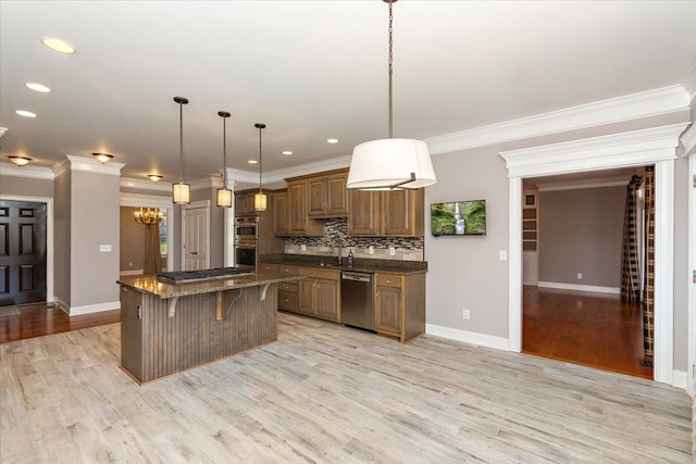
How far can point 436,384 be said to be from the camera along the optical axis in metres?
3.01

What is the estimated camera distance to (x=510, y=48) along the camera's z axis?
2.24m

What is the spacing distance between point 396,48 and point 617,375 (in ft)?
11.6

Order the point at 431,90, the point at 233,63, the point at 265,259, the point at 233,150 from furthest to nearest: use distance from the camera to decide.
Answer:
1. the point at 265,259
2. the point at 233,150
3. the point at 431,90
4. the point at 233,63

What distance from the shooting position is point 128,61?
2408mm

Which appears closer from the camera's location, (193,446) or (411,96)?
(193,446)

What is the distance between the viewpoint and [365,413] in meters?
2.53

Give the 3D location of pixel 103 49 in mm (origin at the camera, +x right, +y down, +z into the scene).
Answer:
(-1646, -1232, 2246)

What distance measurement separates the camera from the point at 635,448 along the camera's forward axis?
2.12 metres

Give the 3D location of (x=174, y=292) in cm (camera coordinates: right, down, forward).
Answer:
(-140, 49, 268)

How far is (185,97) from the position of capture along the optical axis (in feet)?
9.98

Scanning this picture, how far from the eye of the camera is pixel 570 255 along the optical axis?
307 inches

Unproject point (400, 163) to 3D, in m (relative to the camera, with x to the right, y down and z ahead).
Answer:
(0.26, -0.34, 1.65)

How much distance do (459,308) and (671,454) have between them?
2.24 metres

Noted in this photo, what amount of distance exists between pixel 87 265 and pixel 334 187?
4.34 metres

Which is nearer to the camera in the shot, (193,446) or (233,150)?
(193,446)

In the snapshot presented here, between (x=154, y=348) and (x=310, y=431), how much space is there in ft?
5.66

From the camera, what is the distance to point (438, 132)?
4.09 m

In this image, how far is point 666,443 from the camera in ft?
7.07

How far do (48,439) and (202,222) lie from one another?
533 cm

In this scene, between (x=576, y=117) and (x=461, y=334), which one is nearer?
(x=576, y=117)

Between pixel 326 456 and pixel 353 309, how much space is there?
2.59m

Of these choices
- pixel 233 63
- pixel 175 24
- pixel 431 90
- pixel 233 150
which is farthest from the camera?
pixel 233 150
